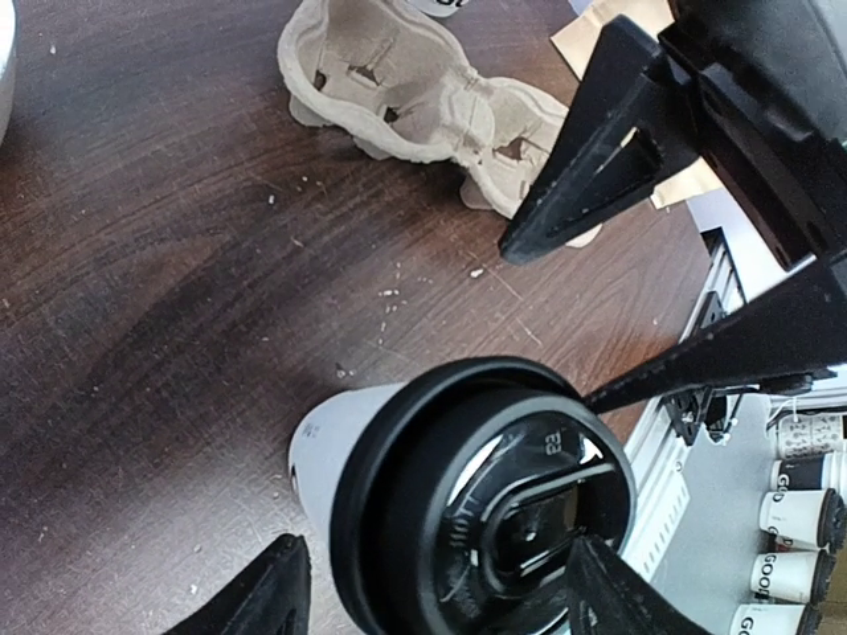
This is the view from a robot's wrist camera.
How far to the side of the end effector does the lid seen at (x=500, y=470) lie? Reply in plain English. The left/right displacement of the lid seen at (x=500, y=470) relative to the tool tip is 1.3 centimeters to the right.
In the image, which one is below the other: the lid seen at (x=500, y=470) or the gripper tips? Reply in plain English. The gripper tips appear below the lid seen at (x=500, y=470) in the image.
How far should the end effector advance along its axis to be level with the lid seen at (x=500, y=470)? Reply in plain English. The axial distance from the jaws to the lid seen at (x=500, y=470) is 1.0 centimeters.
